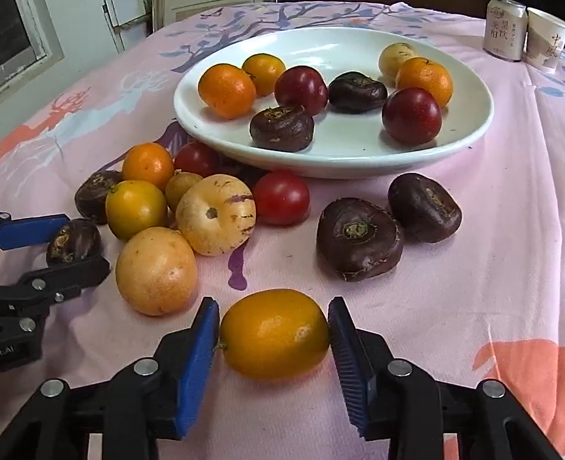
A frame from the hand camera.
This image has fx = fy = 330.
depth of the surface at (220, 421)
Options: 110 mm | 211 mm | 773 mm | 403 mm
110 mm
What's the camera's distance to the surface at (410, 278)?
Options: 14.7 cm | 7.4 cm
14.7 cm
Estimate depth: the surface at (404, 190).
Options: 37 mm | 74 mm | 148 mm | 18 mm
148 mm
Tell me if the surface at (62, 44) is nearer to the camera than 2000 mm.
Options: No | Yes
Yes
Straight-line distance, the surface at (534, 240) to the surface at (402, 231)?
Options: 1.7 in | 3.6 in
3.6 in
